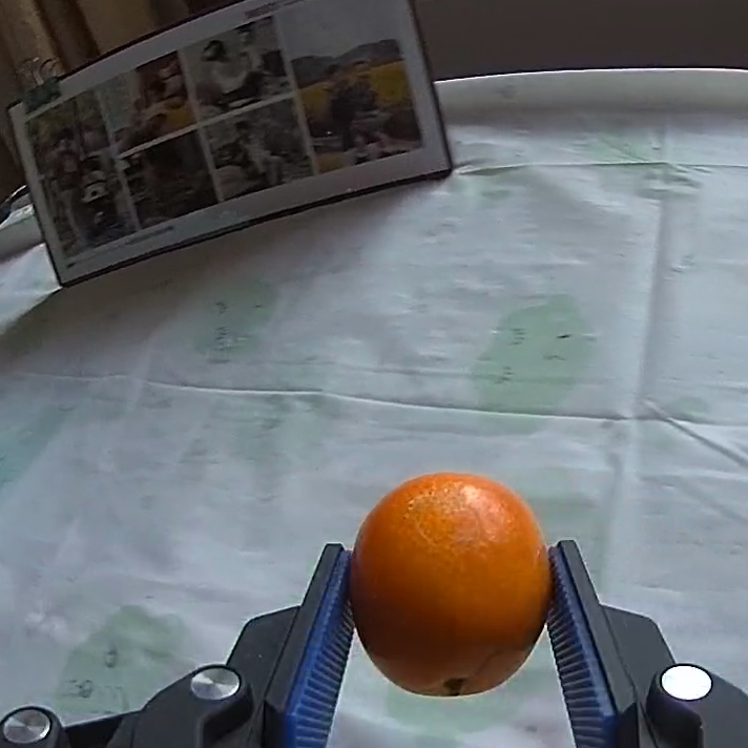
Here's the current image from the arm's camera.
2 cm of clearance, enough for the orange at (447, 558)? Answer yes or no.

no

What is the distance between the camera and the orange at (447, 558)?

102 mm

